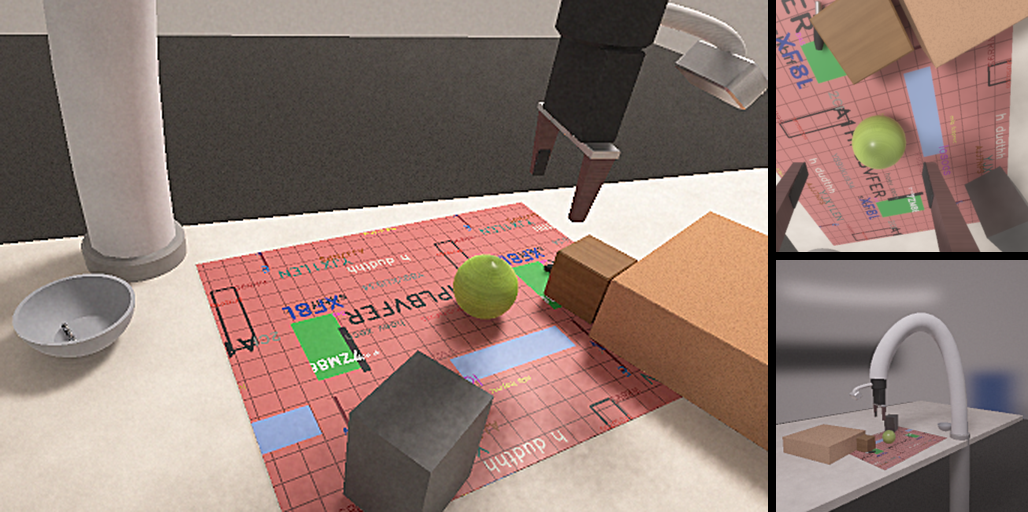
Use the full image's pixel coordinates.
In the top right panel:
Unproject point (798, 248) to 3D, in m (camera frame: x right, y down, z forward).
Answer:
(-0.194, 0.230, 0.370)

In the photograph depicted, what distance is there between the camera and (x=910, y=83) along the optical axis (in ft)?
0.719

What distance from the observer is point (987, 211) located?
25.7cm

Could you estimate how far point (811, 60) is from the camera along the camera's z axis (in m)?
0.199

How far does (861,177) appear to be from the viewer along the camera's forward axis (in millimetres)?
284

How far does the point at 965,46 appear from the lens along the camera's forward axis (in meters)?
0.142

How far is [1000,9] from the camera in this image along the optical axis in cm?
13.2

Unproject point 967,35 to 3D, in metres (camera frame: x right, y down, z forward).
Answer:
(0.040, -0.057, 0.138)

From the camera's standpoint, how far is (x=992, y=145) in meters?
0.270

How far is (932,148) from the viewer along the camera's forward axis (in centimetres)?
26.5
